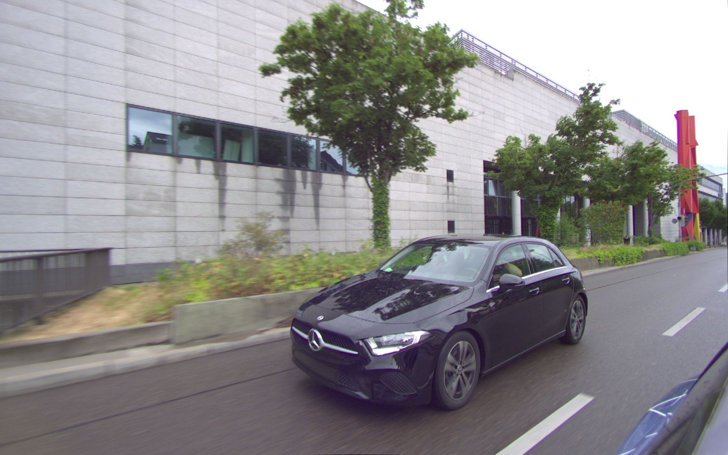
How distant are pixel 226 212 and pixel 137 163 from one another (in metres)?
3.32

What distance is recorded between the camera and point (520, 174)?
21.5 meters

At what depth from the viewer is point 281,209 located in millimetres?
15709

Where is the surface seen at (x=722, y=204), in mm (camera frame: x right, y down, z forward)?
(63535, -3206, 65735)

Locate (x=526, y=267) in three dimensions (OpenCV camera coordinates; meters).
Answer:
(1.90, 0.48, 4.28)

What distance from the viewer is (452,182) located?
23.2 metres

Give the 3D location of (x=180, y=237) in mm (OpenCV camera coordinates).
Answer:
(-6264, 477, 13170)

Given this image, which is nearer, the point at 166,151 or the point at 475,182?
the point at 166,151

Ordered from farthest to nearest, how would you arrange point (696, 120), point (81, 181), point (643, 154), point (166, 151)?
point (696, 120)
point (643, 154)
point (166, 151)
point (81, 181)

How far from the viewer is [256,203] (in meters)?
15.0

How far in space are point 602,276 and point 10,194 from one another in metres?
17.4

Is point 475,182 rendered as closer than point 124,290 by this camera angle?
No

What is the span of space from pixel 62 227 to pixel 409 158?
1070cm

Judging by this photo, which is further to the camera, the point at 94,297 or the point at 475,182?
the point at 475,182

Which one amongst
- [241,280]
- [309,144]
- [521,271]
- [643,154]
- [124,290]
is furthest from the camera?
[643,154]

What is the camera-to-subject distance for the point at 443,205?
22.6m

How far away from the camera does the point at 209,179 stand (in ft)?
45.5

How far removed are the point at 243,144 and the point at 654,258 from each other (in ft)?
66.4

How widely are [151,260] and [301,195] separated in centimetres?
629

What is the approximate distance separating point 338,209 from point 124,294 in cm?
1077

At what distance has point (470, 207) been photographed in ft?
80.0

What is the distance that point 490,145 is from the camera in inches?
1026

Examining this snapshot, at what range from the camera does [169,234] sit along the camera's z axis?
12.9 meters
